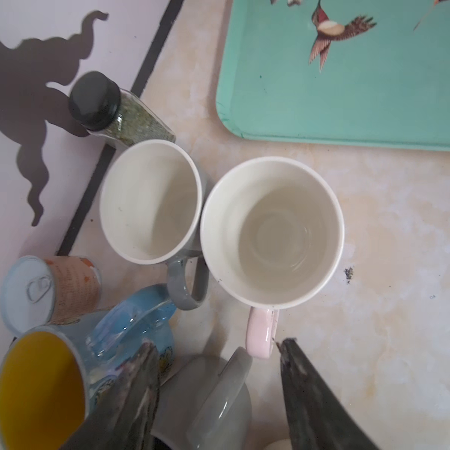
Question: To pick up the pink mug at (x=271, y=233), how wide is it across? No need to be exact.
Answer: 0.08 metres

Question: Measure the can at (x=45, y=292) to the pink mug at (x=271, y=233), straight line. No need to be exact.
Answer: 0.23 metres

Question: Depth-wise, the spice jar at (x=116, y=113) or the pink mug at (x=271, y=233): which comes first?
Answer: The spice jar

